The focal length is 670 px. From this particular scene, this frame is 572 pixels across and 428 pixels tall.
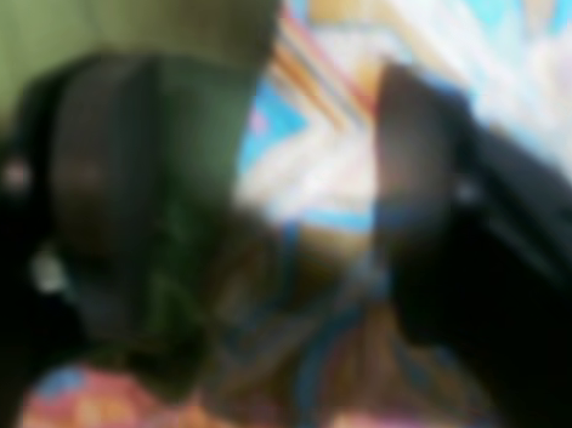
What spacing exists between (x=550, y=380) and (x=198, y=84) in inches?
2.73

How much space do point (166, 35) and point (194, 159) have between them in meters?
0.024

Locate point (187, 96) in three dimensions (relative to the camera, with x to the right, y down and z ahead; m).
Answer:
(-0.017, -0.020, 0.113)

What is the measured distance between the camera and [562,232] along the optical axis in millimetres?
75

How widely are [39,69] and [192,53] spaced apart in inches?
1.14

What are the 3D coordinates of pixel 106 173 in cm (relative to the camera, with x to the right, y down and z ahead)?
(-2.3, -0.5, 8.3)

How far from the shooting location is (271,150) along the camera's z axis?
12.3 centimetres

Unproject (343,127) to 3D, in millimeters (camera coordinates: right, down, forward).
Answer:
(10, -16, 119)

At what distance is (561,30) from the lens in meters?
0.106

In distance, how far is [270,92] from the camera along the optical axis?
0.384 ft

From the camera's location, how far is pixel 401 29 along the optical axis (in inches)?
4.34

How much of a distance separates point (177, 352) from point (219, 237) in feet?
0.097

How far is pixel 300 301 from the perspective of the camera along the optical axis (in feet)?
0.444

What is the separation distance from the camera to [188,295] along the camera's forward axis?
0.140 m

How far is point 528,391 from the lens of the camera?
0.264 feet

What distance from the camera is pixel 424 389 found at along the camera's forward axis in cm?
13.9
